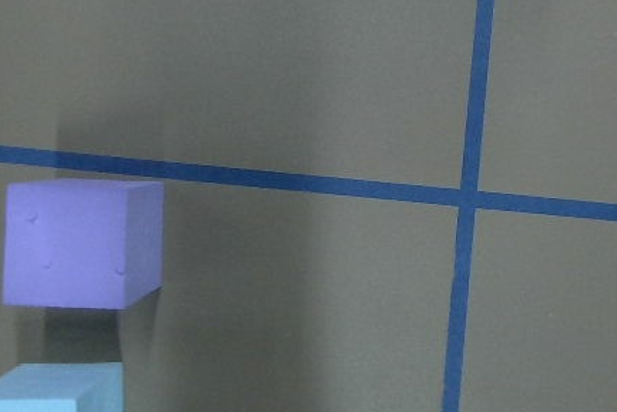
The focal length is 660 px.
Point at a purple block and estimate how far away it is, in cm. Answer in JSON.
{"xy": [83, 237], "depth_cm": 32.8}
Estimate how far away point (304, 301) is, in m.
0.386
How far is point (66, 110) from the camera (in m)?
0.390
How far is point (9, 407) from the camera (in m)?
0.322
